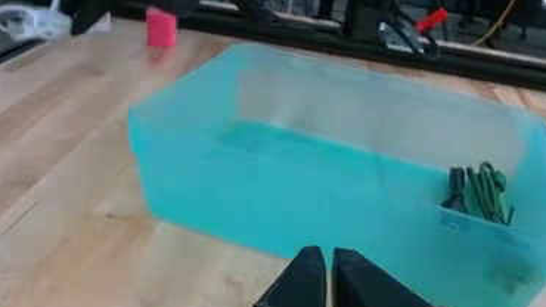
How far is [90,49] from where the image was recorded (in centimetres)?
56.0

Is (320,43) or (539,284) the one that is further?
(320,43)

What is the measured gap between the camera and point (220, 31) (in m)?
0.673

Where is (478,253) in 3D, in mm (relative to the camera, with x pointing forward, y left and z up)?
(234, -103, -50)

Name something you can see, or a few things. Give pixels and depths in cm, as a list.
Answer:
- dark green stick [478, 194]: 34.9 cm

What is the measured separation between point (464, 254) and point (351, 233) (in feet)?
0.191

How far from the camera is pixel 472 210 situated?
1.115 ft

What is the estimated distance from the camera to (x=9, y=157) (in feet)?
1.134

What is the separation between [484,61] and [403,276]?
1.681 feet

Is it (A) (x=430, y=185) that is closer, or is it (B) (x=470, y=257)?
(B) (x=470, y=257)

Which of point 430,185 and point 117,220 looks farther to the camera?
point 430,185

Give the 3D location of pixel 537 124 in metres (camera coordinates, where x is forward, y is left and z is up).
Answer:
(0.356, -0.200, 0.022)

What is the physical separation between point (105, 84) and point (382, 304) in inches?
17.67

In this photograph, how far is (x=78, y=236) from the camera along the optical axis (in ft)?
0.917

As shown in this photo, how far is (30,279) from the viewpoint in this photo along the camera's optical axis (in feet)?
0.809

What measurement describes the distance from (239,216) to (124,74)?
287 millimetres

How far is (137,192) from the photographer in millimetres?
326

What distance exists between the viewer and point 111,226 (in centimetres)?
29.1
